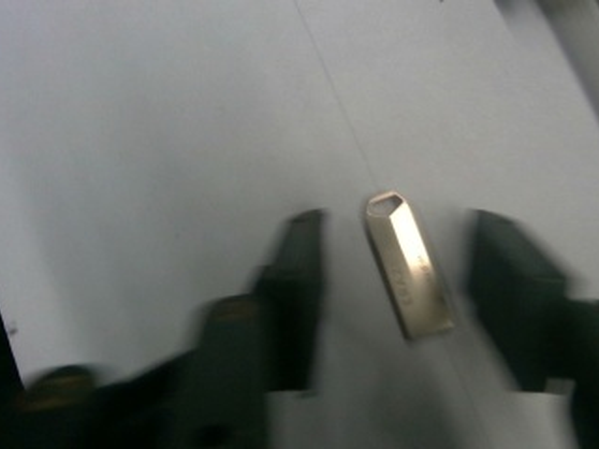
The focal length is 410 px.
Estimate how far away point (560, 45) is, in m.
0.114
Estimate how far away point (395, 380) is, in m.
0.108
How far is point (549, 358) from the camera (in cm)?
7.0
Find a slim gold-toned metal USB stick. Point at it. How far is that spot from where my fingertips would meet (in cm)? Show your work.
Where the fingertips would meet: pixel (392, 247), depth ≈ 11.2 cm
Slim gold-toned metal USB stick: pixel (410, 262), depth ≈ 10.8 cm
Forward = object depth − fingertip depth = 10.8 − 11.2 = -0.4 cm
Right of the fingertips ≈ 0.5 cm
Down from the fingertips ≈ 0.4 cm
Straight-line distance = √(forward² + right² + down²) = √((-0.4)² + 0.5² + 0.4²) = 0.8 cm
